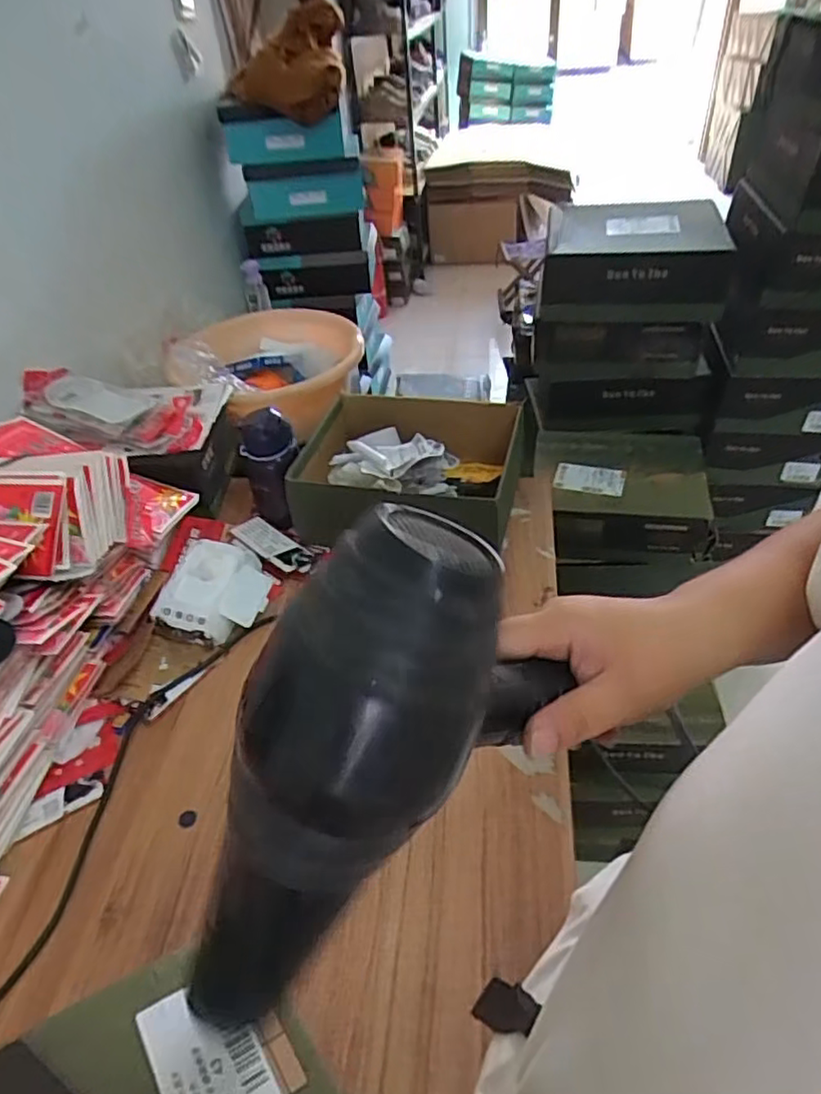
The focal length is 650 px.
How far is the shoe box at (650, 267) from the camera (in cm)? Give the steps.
Opposite edges: (543, 260), (735, 260)
Real span: about 37.1 cm
Span in pixels = 735 - 543 = 192 px
Depth = focal length * real span / span in pixels = 650 * 37.1 / 192 = 125.6 cm
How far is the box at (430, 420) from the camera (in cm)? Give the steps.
Opposite edges: (289, 469), (519, 478)
Real span: about 36.4 cm
Span in pixels = sqrt((519 - 289)^2 + (478 - 469)^2) = 230 px
Depth = focal length * real span / span in pixels = 650 * 36.4 / 230 = 102.9 cm
